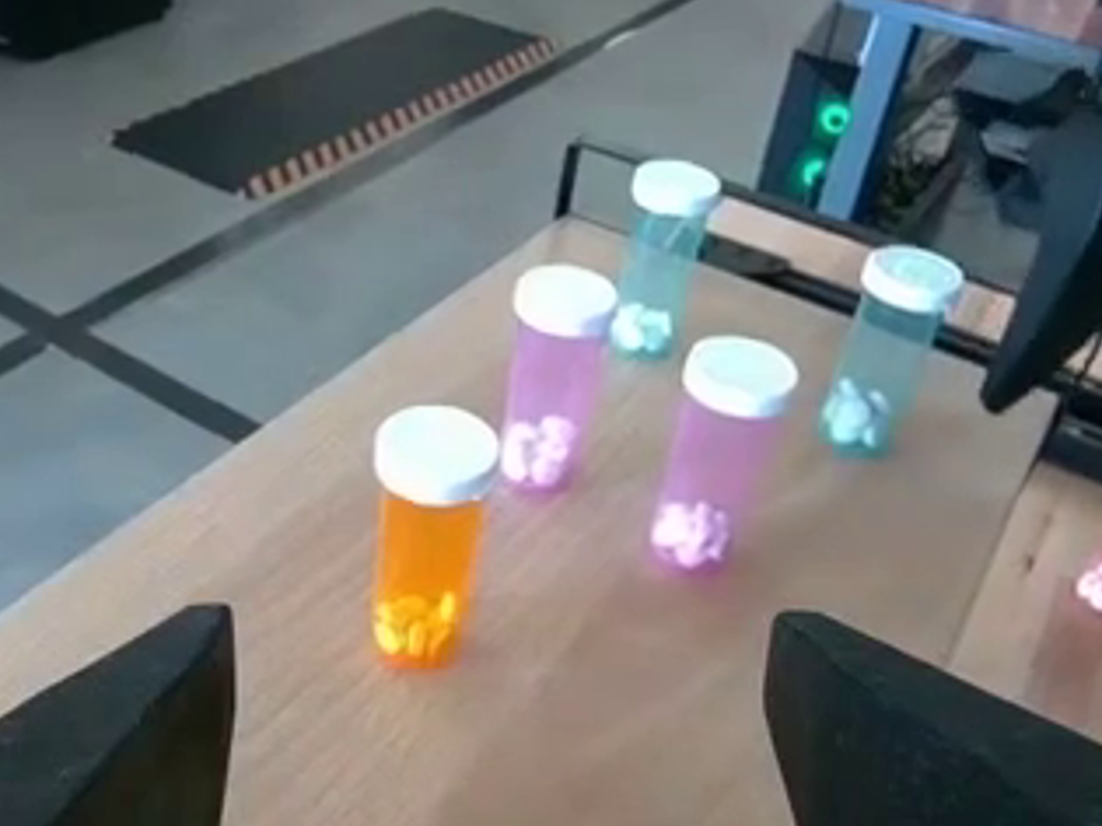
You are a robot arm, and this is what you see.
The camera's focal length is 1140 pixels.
Is the white ribbed cap at 564,295 down or up from the orange bottle, going by the image?
up
For grasp planning: is the width of the orange bottle more than 35 mm? Answer yes or no.
No
